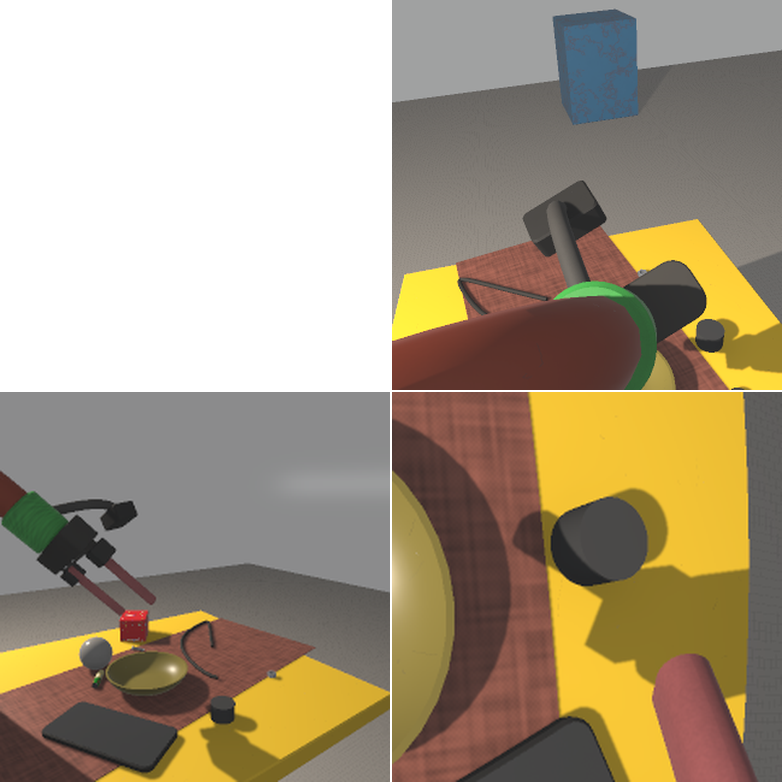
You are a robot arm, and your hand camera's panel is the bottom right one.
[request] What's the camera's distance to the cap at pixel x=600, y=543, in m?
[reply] Looks like 0.286 metres.
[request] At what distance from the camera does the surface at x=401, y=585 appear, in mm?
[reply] Somewhere near 246 millimetres.
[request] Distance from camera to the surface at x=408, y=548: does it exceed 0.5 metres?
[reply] no
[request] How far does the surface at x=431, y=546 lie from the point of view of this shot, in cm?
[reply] It's roughly 23.9 centimetres from the lens.
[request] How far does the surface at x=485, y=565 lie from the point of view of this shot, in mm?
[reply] The camera is 281 millimetres from the surface at x=485, y=565.
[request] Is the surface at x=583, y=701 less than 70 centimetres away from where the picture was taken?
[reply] yes
